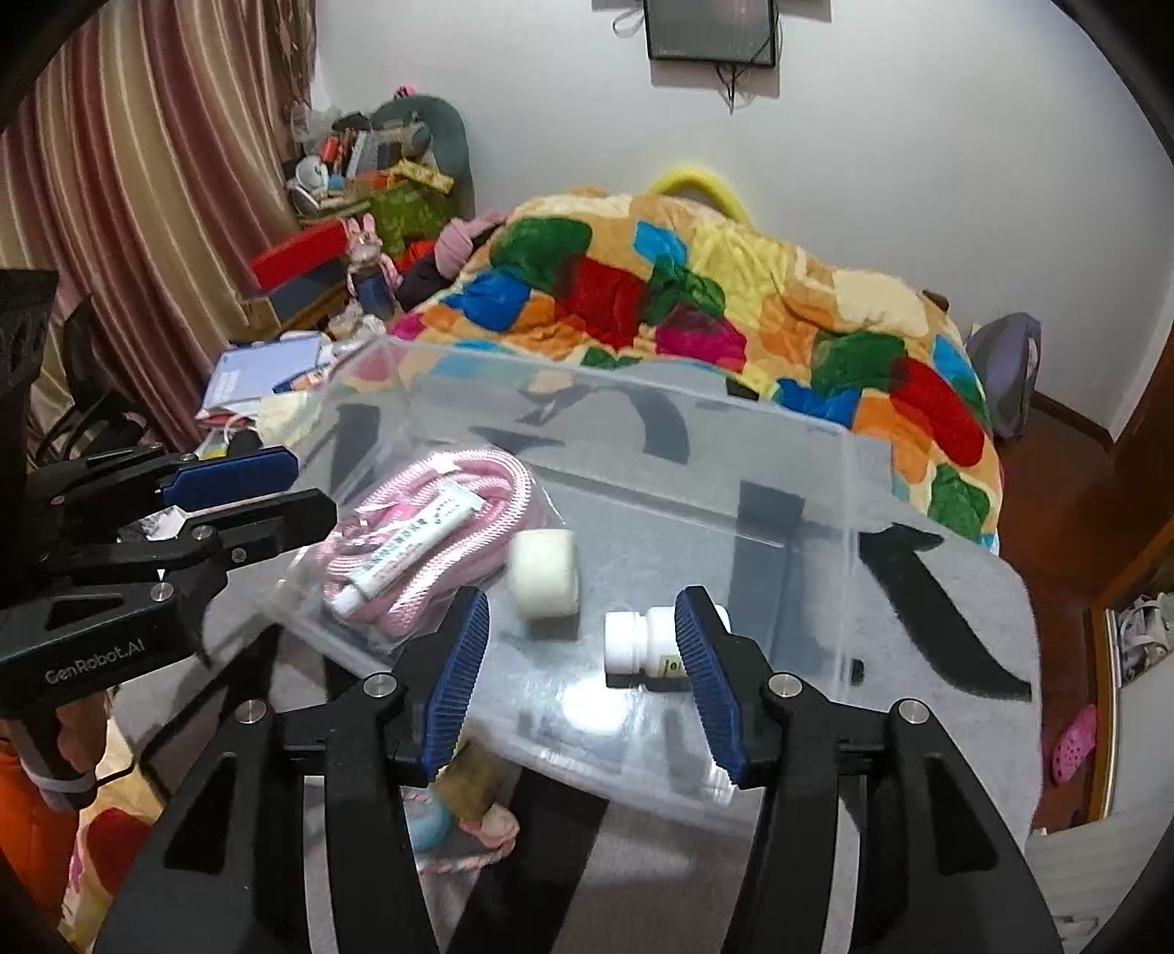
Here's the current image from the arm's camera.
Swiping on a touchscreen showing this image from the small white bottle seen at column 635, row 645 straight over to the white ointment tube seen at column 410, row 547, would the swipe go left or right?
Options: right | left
left
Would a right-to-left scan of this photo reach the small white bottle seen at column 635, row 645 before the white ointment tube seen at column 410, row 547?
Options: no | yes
yes
